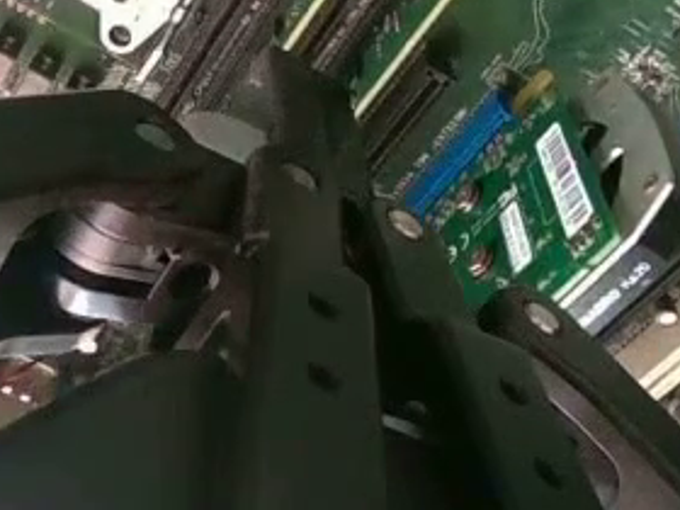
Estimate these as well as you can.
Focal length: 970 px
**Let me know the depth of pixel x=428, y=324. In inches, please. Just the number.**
4.3

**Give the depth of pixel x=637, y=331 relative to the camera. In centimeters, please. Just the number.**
28.0

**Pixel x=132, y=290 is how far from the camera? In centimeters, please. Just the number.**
11.3

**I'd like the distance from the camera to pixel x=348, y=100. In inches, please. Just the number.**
6.3

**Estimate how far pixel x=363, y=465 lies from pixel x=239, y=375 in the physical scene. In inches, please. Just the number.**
0.6

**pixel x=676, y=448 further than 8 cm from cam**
yes

